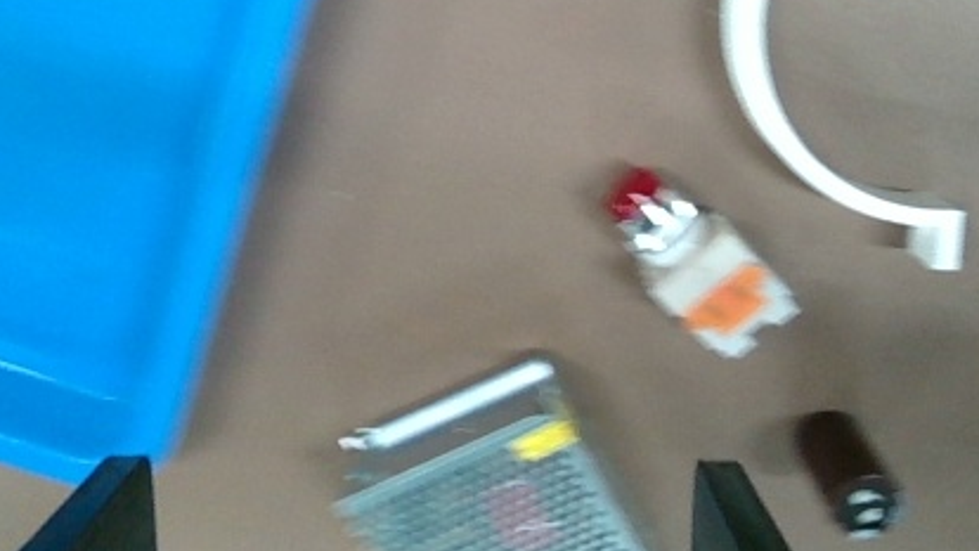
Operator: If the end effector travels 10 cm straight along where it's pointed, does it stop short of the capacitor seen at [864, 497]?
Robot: Yep
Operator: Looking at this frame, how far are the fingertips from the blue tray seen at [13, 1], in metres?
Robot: Around 0.276 m to the blue tray seen at [13, 1].
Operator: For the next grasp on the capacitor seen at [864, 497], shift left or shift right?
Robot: Right, I think.
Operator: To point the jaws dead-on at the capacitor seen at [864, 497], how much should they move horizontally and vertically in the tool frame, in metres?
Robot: The in-plane displacement from the gripper axis to the capacitor seen at [864, 497] amounts to 0.159 m right and 0.084 m down.
